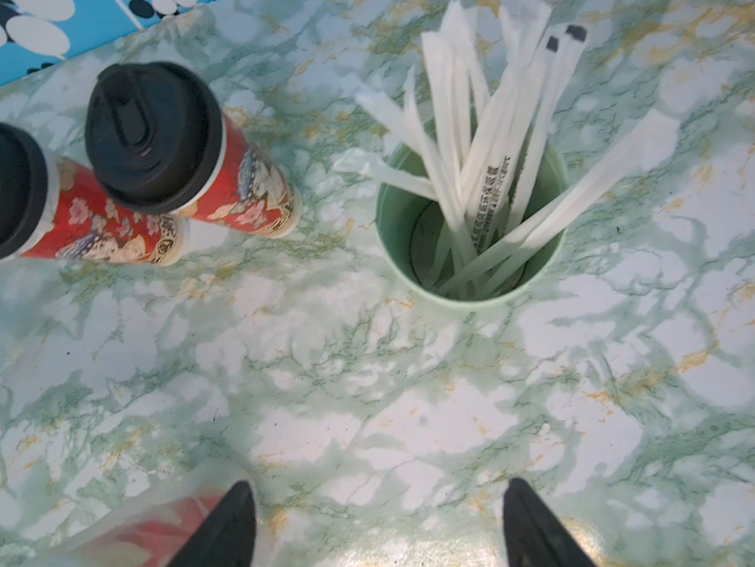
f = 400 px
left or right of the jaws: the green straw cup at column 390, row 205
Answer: Confirmed: right.
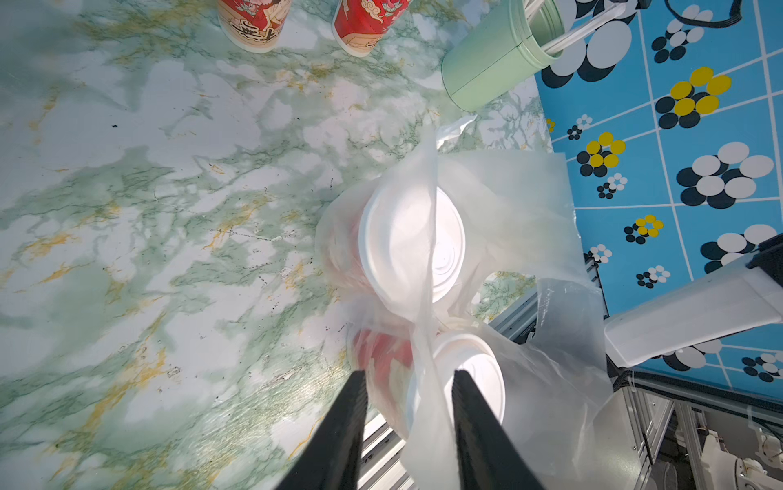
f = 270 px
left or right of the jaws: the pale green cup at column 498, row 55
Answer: Confirmed: right.
